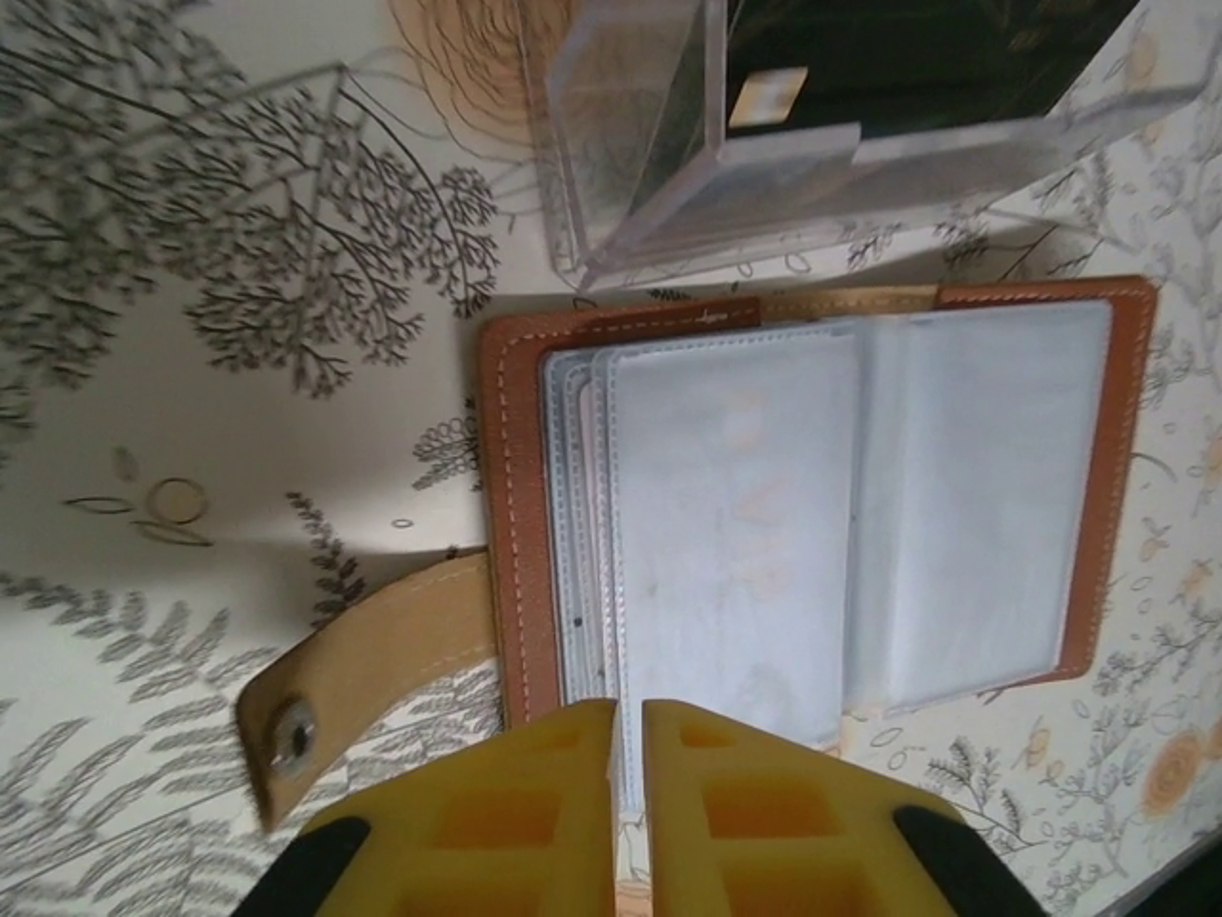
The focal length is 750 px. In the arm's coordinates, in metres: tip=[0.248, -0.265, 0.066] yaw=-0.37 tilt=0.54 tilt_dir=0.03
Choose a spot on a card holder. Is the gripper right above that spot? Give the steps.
Card holder: at (520, 554)
Spot straight below the gripper: (504, 598)
Gap right in the picture: about 0.003 m
Gap up in the picture: about 0.008 m
Picture right, in the arm's axes = (cos(yaw), sin(yaw)) = (cos(-0.37), sin(-0.37)) = (0.932, -0.362)
Picture up, in the arm's axes = (-sin(yaw), cos(yaw)) = (0.362, 0.932)
Move = gap right * picture right + gap up * picture up = 0.003 * (0.932, -0.362) + 0.008 * (0.362, 0.932) = (0.006, 0.006) m
Goal = tip + move = (0.248, -0.265) + (0.006, 0.006) = (0.254, -0.259) m
Distance to move = sqrt(0.006^2 + 0.006^2) = 0.008 m
Lined up (within 0.02 m)? 0.008 < 0.02, so yes
